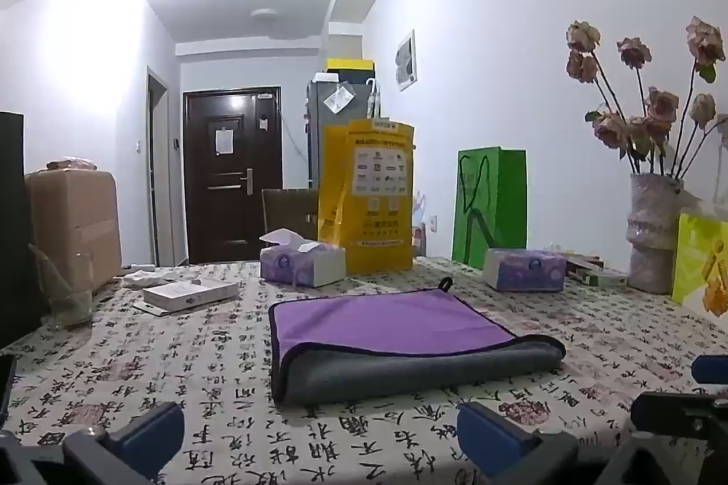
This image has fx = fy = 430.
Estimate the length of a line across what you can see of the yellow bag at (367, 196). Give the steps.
Actual size ≈ 19.2 cm
Edges: (319, 196), (411, 197)
Size in pixels = sqrt((411 - 319)^2 + (197 - 196)^2) = 92 px
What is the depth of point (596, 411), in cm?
30.5
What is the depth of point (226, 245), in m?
4.980
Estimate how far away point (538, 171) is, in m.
1.266
